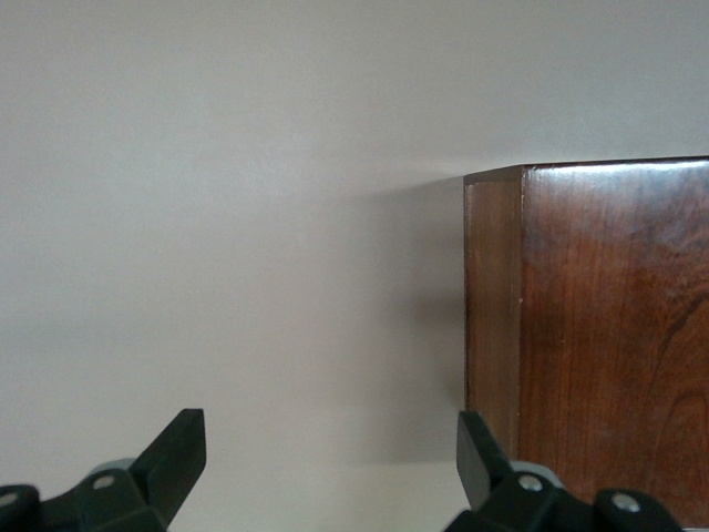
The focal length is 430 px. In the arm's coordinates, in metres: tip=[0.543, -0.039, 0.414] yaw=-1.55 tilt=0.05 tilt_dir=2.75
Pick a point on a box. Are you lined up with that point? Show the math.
Box: pixel (610, 331)
Where the gripper would land: (357, 274)
Gap right in the image ≈ 0.226 m
Gap up in the image ≈ -0.023 m
Image right, in the arm's axes = (cos(yaw), sin(yaw)) = (cos(-1.55), sin(-1.55)) = (0.021, -1.000)
Image up, in the arm's axes = (-sin(yaw), cos(yaw)) = (1.000, 0.021)
Move = gap right × image right + gap up × image up = 0.226 × (0.021, -1.000) + (-0.023) × (1.000, 0.021) = (-0.018, -0.226) m
Goal = tip + move = (0.543, -0.039) + (-0.018, -0.226) = (0.525, -0.265) m
Distance to move = √((-0.018)² + (-0.226)²) = 0.227 m
Lined up (within 0.02 m)? 0.227 ≥ 0.02, so no
